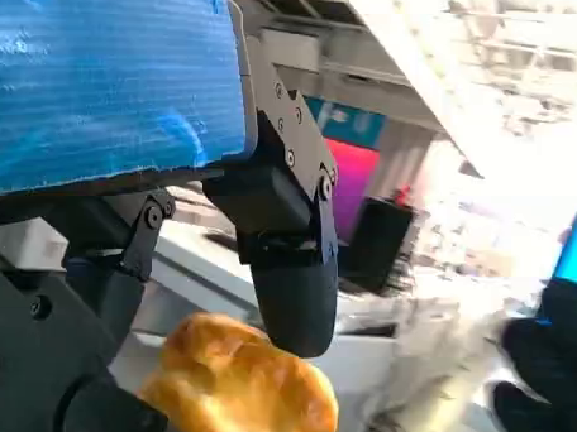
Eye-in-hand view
How far is the surface at 540,161 from me, looking through this camera?
Maybe 5.06 metres.
What's the straight distance from the surface at 540,161 over to the surface at 567,149?
Somewhere around 0.24 metres.
Is distance camera to the surface at 567,149 smaller than 8.3 metres?
Yes
What's the depth to the surface at 489,211?
Maybe 5.20 metres.
how far away is the surface at 457,113 from the camera in this shot
Maybe 5.63 metres.
